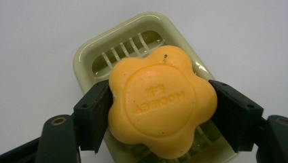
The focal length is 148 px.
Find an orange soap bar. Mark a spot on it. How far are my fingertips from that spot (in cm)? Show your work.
Where the fingertips would meet: pixel (156, 91), depth ~ 11.4 cm
Orange soap bar: pixel (162, 109), depth ~ 6.6 cm
Forward = object depth - fingertip depth = 6.6 - 11.4 = -4.8 cm
Right of the fingertips ~ -0.2 cm
Down from the fingertips ~ 0.5 cm
Straight-line distance = sqrt(forward**2 + right**2 + down**2) = sqrt((-4.8)**2 + (-0.2)**2 + 0.5**2) = 4.8 cm
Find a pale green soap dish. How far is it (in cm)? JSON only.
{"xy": [101, 51], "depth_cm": 12.0}
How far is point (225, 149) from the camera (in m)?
0.087
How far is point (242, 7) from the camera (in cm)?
15.0
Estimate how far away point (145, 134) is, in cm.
7.2
